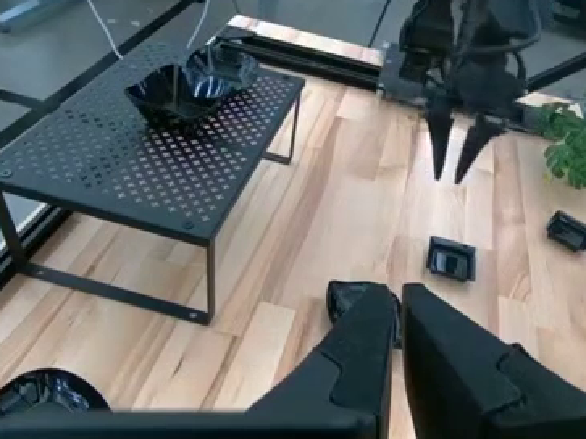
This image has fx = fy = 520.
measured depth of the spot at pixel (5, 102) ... 222 cm
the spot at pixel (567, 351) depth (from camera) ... 57 cm
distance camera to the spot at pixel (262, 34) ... 104 cm
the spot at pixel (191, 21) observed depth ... 292 cm
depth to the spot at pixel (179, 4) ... 307 cm
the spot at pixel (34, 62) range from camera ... 247 cm
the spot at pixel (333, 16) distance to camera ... 321 cm
